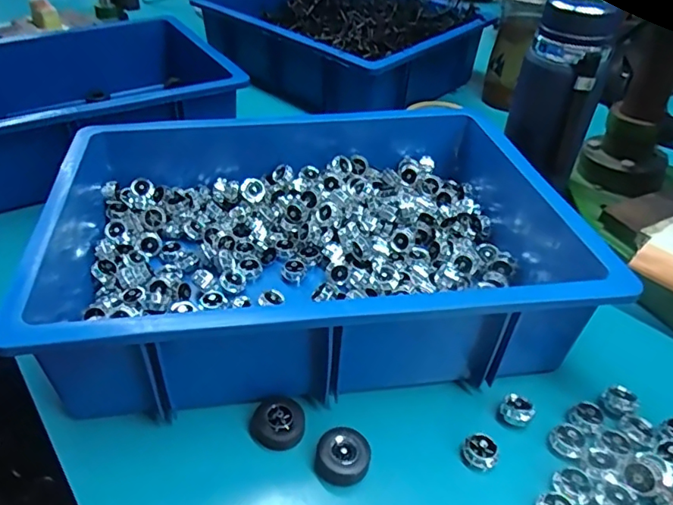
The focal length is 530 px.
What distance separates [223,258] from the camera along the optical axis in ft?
1.745

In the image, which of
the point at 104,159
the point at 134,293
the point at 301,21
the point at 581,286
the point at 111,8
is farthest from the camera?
the point at 111,8

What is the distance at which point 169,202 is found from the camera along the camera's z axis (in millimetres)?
586

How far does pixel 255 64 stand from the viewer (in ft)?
3.433

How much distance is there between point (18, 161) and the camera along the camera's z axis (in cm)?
70.9

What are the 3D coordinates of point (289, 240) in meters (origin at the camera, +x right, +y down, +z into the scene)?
(-0.050, -0.013, 0.564)

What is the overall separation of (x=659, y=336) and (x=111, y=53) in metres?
1.070

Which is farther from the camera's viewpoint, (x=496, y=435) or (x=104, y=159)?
(x=104, y=159)

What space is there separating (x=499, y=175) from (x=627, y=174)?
6.44 inches

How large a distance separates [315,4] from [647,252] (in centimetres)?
74.0

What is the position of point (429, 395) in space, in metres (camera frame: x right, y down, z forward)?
(0.076, 0.119, 0.450)

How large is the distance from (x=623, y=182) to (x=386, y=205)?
28.7cm

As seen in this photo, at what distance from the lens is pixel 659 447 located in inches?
16.21

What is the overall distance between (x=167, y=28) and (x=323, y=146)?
47.7 centimetres

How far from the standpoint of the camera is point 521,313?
1.276 feet

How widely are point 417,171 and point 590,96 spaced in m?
0.191

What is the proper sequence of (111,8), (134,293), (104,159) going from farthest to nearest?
1. (111,8)
2. (104,159)
3. (134,293)

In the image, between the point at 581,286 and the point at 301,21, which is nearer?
the point at 581,286

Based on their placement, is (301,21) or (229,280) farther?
(301,21)

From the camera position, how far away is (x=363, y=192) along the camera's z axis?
1.959ft

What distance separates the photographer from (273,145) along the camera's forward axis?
64.2cm

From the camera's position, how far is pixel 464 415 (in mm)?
439

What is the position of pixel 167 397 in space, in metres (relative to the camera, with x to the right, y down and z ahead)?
(-0.129, 0.110, 0.395)
